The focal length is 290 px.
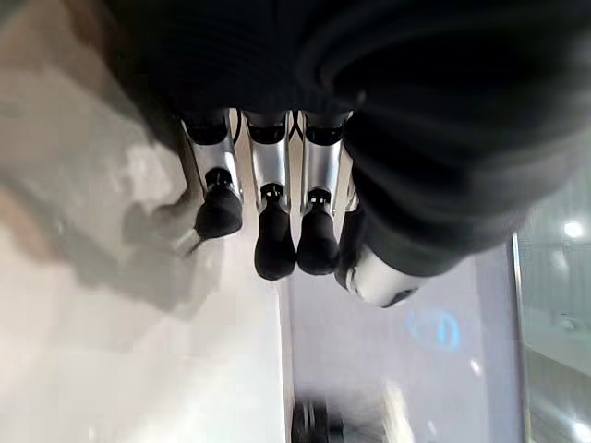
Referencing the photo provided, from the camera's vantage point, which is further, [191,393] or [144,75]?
[191,393]

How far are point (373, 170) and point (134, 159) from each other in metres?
0.072

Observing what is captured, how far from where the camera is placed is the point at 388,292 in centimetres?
11.5

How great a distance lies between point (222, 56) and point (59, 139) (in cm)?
4.1

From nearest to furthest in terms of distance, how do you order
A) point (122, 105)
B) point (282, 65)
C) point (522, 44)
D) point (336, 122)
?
point (522, 44) < point (282, 65) < point (122, 105) < point (336, 122)

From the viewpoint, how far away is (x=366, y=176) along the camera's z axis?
0.073 m

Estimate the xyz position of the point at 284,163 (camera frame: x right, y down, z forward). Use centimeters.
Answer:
(-0.9, -3.7, 14.1)

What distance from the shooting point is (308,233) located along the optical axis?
13.4 cm

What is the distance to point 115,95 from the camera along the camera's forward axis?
0.081m

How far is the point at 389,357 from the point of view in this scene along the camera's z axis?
0.449 meters

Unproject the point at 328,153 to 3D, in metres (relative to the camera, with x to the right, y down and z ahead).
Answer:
(0.012, -0.038, 0.128)

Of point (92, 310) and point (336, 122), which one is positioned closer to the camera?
point (92, 310)

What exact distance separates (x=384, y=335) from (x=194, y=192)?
15.90 inches

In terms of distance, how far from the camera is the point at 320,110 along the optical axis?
8.2 centimetres

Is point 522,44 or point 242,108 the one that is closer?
point 522,44

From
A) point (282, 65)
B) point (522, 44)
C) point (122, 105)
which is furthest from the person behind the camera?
point (122, 105)

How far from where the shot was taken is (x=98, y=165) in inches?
2.95

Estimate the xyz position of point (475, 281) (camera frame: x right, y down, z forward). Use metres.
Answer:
(0.271, 0.065, 0.453)

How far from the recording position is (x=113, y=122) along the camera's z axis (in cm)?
8.0

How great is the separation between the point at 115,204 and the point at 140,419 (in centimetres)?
6.8

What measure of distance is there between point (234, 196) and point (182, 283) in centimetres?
4.2

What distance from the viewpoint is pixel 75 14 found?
0.067 meters

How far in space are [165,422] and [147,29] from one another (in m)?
0.119
